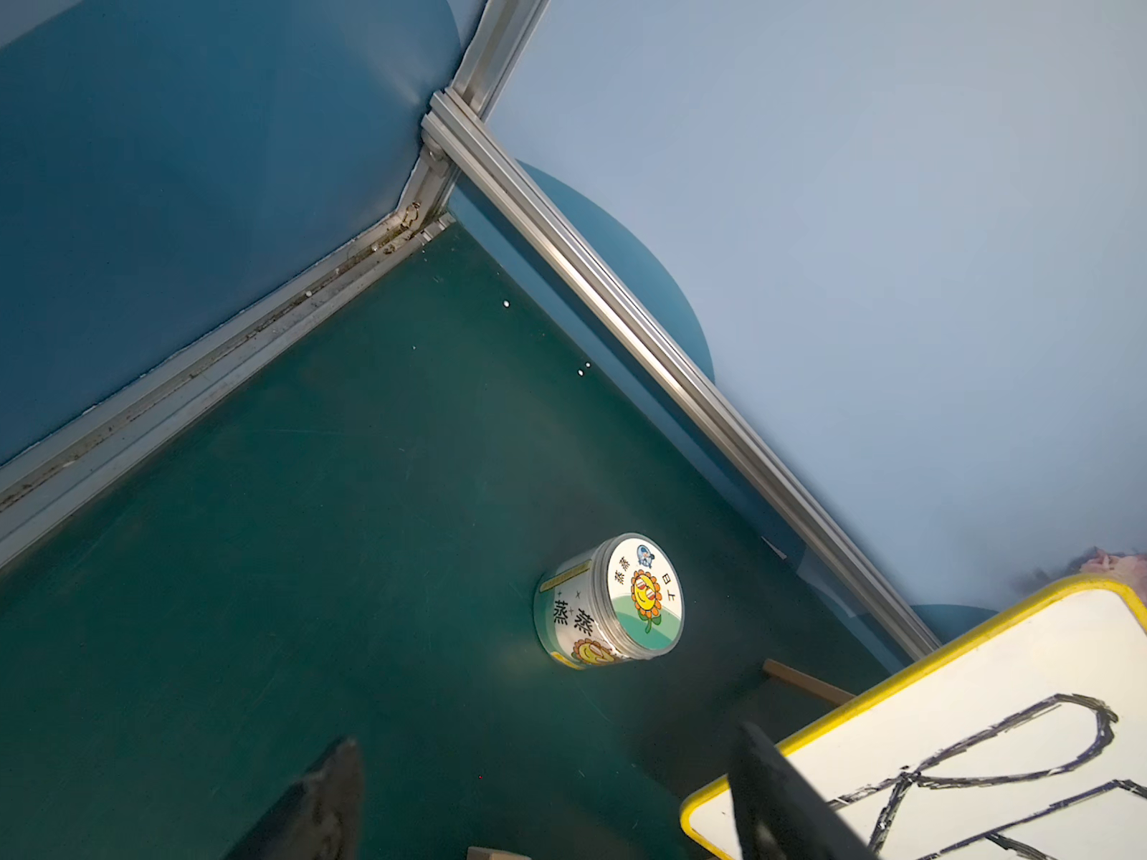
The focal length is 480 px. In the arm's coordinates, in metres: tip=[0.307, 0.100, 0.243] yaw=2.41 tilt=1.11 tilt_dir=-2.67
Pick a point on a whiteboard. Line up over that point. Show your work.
Whiteboard: pixel (1050, 742)
Where the gripper would land: (289, 754)
Offset right in the picture ~ 0.362 m
Offset up in the picture ~ 0.007 m
Picture right, in the arm's axes = (cos(yaw), sin(yaw)) = (cos(2.41), sin(2.41)) = (-0.744, 0.668)
Picture up, in the arm's axes = (-sin(yaw), cos(yaw)) = (-0.668, -0.744)
Move = offset right * picture right + offset up * picture up = 0.362 * (-0.744, 0.668) + 0.007 * (-0.668, -0.744) = (-0.274, 0.237) m
Target = tip + move = (0.307, 0.100) + (-0.274, 0.237) = (0.033, 0.337) m
Distance to move = sqrt((-0.274)**2 + 0.237**2) = 0.362 m
Lined up already (within 0.02 m)? 0.362 >= 0.02, so no
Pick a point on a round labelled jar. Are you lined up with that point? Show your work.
Round labelled jar: pixel (611, 601)
Where the gripper would land: (289, 754)
Offset right in the picture ~ 0.160 m
Offset up in the picture ~ 0.083 m
Picture right, in the arm's axes = (cos(yaw), sin(yaw)) = (cos(2.41), sin(2.41)) = (-0.744, 0.668)
Picture up, in the arm's axes = (-sin(yaw), cos(yaw)) = (-0.668, -0.744)
Move = offset right * picture right + offset up * picture up = 0.160 * (-0.744, 0.668) + 0.083 * (-0.668, -0.744) = (-0.174, 0.045) m
Target = tip + move = (0.307, 0.100) + (-0.174, 0.045) = (0.133, 0.145) m
Distance to move = sqrt((-0.174)**2 + 0.045**2) = 0.180 m
Lined up (within 0.02 m)? 0.180 >= 0.02, so no
